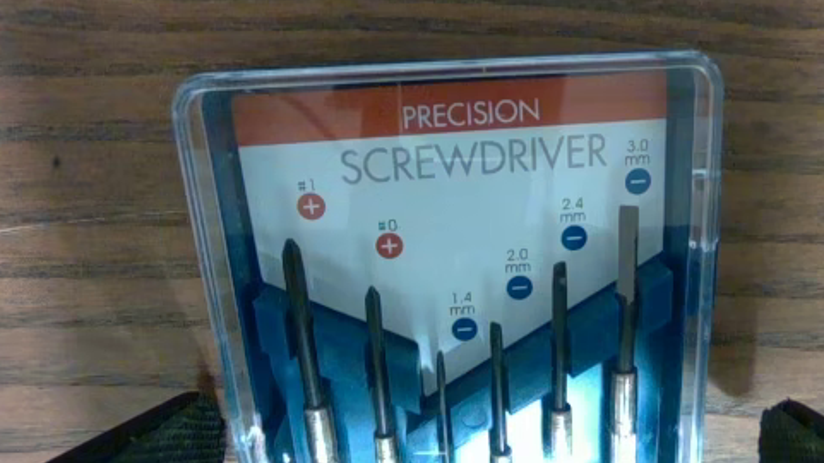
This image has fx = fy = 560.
claw tip to the screwdriver at <319, 408> distance:
1 inch
camera range to the blue screwdriver-set case at <456, 206>:
3 inches
